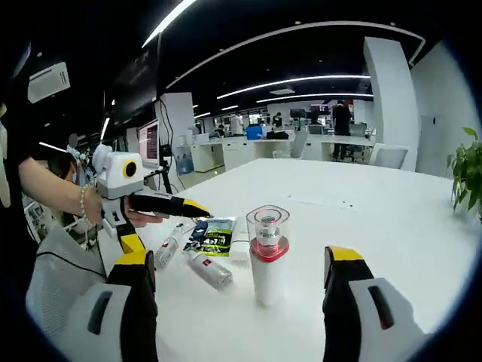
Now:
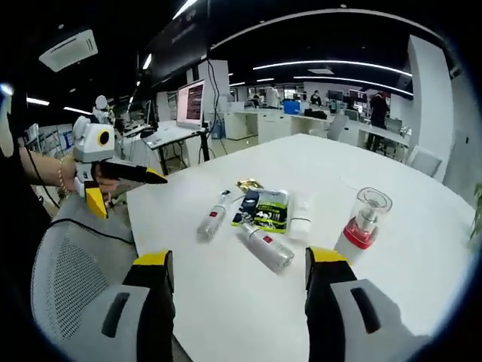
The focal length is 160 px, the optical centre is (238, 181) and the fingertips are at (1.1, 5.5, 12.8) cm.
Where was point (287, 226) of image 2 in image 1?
[230, 249]
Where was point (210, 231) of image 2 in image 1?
[162, 260]
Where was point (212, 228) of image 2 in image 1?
[163, 257]
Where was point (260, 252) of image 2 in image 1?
[203, 274]
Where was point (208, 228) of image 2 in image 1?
[161, 257]
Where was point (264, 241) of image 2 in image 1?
[203, 264]
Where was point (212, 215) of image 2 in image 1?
[164, 246]
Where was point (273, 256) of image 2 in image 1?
[211, 276]
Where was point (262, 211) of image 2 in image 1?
[209, 238]
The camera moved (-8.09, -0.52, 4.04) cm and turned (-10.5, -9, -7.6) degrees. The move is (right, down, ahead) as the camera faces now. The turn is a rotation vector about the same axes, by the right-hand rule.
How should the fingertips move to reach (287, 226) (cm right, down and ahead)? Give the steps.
In image 1: (230, 249)
Lens distortion: too large to triangulate
Depth ≈ 31.8 cm
Right of the camera ≈ 10.3 cm
Down from the camera ≈ 9.6 cm
Offset = (right, down, depth) - fingertips = (10.3, 9.6, 31.8) - (1.1, 5.5, 12.8) = (9.2, 4.1, 19.0) cm
Is that point where the fingertips would close? no
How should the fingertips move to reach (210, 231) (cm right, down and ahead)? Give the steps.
In image 1: (162, 260)
Lens distortion: too large to triangulate
Depth ≈ 29.5 cm
Right of the camera ≈ -5.5 cm
Down from the camera ≈ 9.7 cm
Offset = (right, down, depth) - fingertips = (-5.5, 9.7, 29.5) - (1.1, 5.5, 12.8) = (-6.6, 4.2, 16.7) cm
Is that point where the fingertips would close? no
